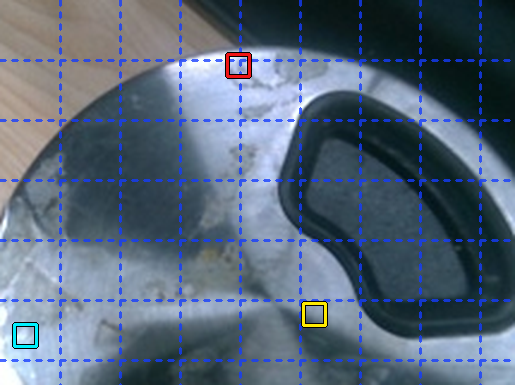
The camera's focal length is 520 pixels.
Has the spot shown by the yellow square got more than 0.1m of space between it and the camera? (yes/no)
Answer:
No
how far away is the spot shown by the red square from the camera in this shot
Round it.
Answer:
0.08m.
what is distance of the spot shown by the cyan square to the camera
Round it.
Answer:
Around 0.06m.
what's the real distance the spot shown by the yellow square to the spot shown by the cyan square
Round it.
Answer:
Just about 0.04m.
